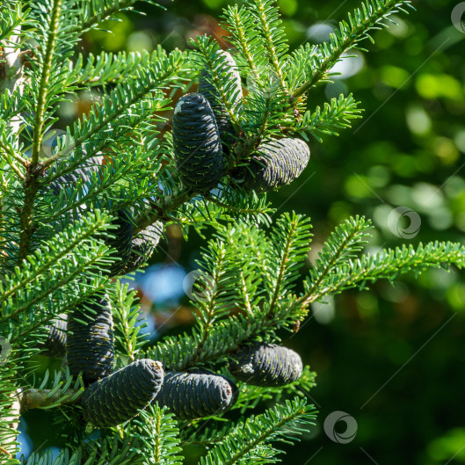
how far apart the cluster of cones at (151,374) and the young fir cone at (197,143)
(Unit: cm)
12.3cm

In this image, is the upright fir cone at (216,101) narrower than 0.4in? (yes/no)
no

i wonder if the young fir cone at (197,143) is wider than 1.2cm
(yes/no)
yes

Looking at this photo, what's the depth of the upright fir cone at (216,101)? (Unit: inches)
23.8in

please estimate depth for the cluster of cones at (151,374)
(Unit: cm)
55.6cm

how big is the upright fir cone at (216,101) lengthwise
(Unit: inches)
2.1in

